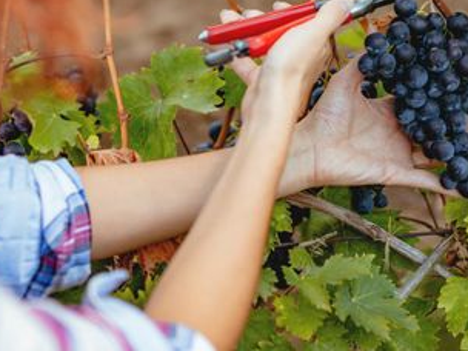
The pruning shears at (294, 16) are how far from the shirt cuff at (33, 225) (m)? Answer in a sentence. Answer: My estimate is 0.27 meters.
Tell me the distance from the viewpoint to the grape cluster at (434, 86). Use m. Tell me briefly. Answer: Estimated at 1.30 meters.
